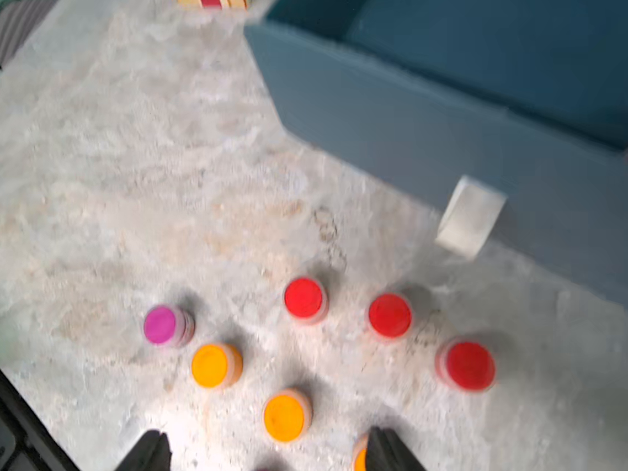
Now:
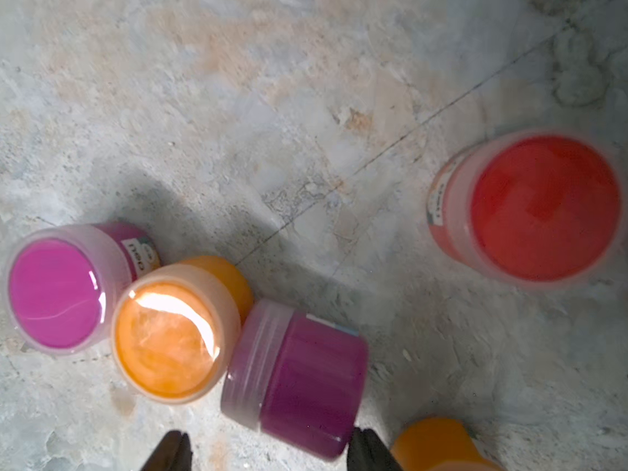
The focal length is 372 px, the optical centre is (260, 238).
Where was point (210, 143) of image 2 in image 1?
[215, 279]
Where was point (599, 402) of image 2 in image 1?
[354, 381]
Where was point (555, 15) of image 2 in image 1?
[329, 241]
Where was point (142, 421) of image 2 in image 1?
[175, 395]
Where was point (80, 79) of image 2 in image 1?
[171, 255]
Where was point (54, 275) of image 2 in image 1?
[157, 317]
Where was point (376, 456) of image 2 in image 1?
on the gripper
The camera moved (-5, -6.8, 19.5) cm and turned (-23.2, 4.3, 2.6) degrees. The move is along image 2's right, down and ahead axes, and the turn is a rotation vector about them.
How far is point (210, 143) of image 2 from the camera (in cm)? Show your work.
In image 1: (215, 279)
Lens distortion: small, but non-square pixels can throw off triangulation
Depth by eye ≈ 12.5 cm
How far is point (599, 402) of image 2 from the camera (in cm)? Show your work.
In image 1: (354, 381)
Lens distortion: small, but non-square pixels can throw off triangulation
Depth by eye ≈ 11.1 cm
